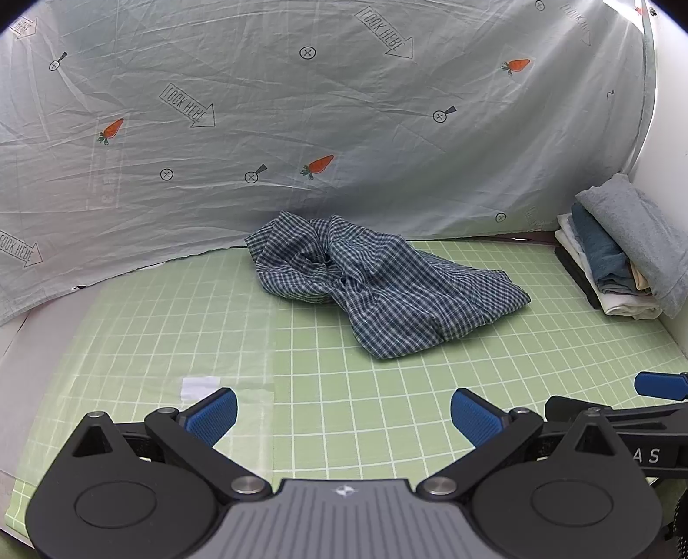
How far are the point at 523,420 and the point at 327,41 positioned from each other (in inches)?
25.55

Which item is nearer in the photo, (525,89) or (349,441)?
(349,441)

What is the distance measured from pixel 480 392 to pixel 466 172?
485 mm

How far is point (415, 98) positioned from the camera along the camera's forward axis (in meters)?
0.57

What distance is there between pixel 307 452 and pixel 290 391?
3.60 inches

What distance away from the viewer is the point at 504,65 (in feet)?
1.67

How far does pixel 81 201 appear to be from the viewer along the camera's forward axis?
527mm

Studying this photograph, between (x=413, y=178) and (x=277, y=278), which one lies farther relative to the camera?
(x=413, y=178)

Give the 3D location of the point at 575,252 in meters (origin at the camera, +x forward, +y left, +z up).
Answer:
(0.654, -0.572, 0.083)

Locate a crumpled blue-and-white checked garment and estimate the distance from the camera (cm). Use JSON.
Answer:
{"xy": [370, 285], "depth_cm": 51.2}

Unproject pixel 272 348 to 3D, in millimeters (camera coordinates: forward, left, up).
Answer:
(466, 107, -101)

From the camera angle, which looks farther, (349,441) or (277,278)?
(277,278)

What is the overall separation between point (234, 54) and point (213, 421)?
640mm

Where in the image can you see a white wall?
(675,128)

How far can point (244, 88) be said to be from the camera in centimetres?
53.2

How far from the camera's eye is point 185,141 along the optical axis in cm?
56.9

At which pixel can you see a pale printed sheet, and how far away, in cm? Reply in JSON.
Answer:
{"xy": [301, 107], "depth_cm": 57.0}

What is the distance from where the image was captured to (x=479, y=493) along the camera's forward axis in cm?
5.0

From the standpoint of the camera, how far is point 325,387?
412mm

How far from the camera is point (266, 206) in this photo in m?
0.68

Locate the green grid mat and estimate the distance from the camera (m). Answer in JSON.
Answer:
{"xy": [344, 389], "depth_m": 0.410}
